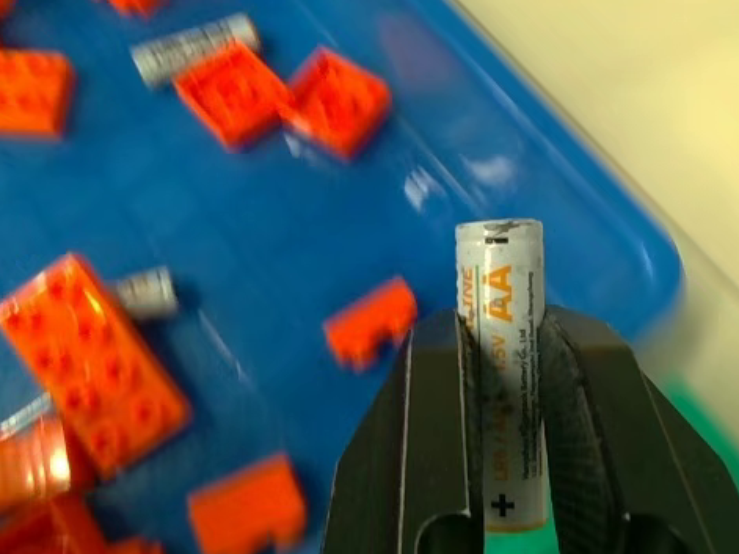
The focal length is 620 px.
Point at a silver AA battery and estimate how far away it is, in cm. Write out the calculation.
Position in the image: (501, 389)
Edge pixels: (499, 222), (506, 531)
Size in pixels = √((506 − 499)² + (531 − 222)²) = 309 px
Physical size ≈ 4.5 cm
Distance from the camera = focal length × physical size ÷ size in pixels = 620 × 4.5 ÷ 309 = 9.0 cm
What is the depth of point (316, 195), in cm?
22.7
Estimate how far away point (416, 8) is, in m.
0.23
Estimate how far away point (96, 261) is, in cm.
21.3
